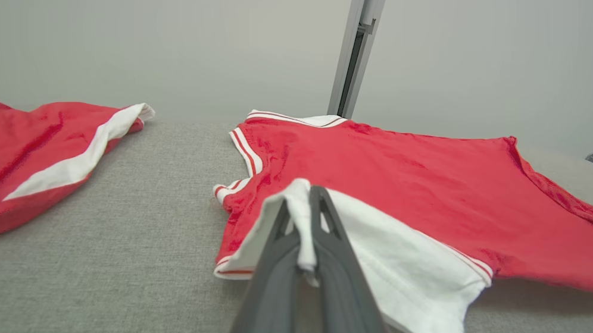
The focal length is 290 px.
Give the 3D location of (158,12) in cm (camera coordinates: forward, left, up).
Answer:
(67.5, 29.9, 33.6)

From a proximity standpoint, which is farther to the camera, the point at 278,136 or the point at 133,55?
the point at 133,55

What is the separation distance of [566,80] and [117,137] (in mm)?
1164

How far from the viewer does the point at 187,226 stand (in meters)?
0.226

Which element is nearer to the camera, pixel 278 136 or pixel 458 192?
pixel 458 192

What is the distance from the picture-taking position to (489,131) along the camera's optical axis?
89.9cm

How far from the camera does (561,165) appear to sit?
48.3 cm

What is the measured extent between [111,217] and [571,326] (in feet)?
1.220

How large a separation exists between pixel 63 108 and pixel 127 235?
23.0 cm

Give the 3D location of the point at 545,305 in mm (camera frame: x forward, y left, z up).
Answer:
(208, -206, -114)

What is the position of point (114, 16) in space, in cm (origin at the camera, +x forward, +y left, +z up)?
(67.2, 39.5, 32.6)

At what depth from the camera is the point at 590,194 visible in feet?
1.285

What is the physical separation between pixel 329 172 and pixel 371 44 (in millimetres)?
571

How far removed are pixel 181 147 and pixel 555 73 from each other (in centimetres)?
105.7

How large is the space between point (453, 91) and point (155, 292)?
0.900 m

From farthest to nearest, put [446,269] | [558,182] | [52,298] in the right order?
1. [558,182]
2. [52,298]
3. [446,269]

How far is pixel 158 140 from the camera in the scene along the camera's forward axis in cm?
34.3

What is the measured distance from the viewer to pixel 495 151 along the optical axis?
432 millimetres

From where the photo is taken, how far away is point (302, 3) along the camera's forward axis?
2.252 ft

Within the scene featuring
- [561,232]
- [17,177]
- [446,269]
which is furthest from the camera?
[561,232]

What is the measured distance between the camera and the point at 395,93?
2.695ft

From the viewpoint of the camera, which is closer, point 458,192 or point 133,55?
point 458,192

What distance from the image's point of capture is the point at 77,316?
0.161 metres
